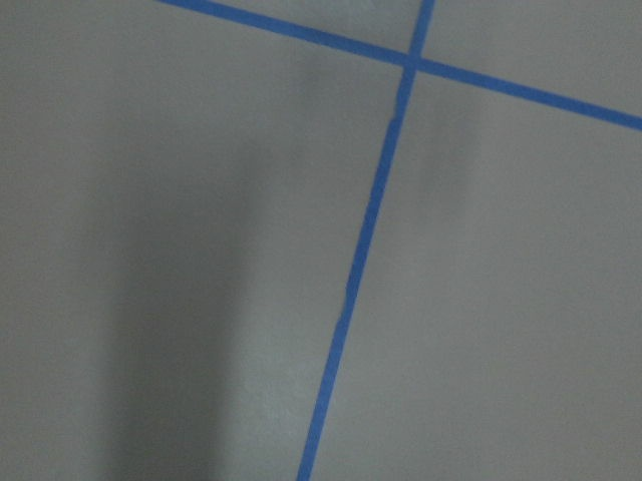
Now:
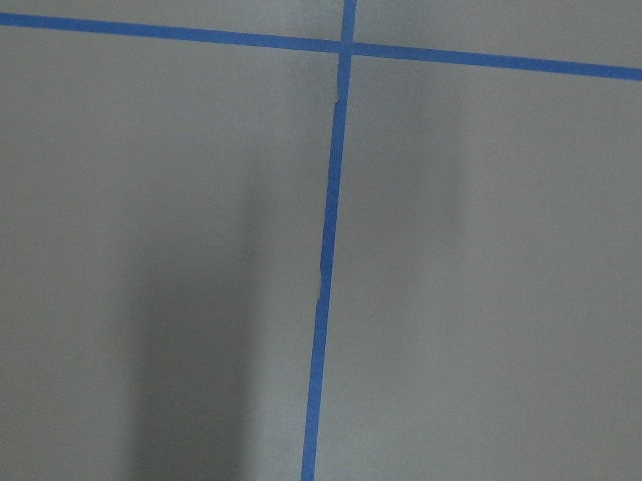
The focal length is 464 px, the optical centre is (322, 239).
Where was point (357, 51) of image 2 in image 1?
[422, 67]
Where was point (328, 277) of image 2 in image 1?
[355, 296]
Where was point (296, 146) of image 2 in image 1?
[343, 158]
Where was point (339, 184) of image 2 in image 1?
[381, 204]
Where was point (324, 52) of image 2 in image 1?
[389, 62]
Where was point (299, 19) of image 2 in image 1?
[367, 22]
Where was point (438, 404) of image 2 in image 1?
[442, 434]
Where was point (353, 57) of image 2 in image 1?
[417, 73]
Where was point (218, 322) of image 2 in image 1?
[237, 325]
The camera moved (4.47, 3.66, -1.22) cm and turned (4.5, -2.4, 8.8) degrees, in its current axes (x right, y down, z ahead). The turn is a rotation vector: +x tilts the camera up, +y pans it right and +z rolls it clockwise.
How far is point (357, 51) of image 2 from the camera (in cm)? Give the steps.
Same point in image 1: (422, 67)
Lens distortion: small
With the camera's turn undone = (422, 67) rotated by (-4.5, 2.4, -8.8) degrees = (415, 92)
Parallax in x = 415 - 357 = 58 px
Pixels from centre = 415 - 322 = 93 px
Depth = (focal length × move right - pixels from centre × move ahead) / parallax = (464 × 4.47 - 93 × (-1.22)) / 58 = (2074.08 - (-113.46)) / 58 = 2187.54 / 58 = 37.7 cm
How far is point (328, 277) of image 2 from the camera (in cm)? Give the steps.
Same point in image 1: (355, 296)
Lens distortion: small
With the camera's turn undone = (355, 296) rotated by (-4.5, 2.4, -8.8) degrees = (386, 326)
Parallax in x = 386 - 328 = 58 px
Pixels from centre = 386 - 322 = 64 px
Depth = (focal length × move right - pixels from centre × move ahead) / parallax = (464 × 4.47 - 64 × (-1.22)) / 58 = (2074.08 - (-78.08)) / 58 = 2152.16 / 58 = 37.1 cm
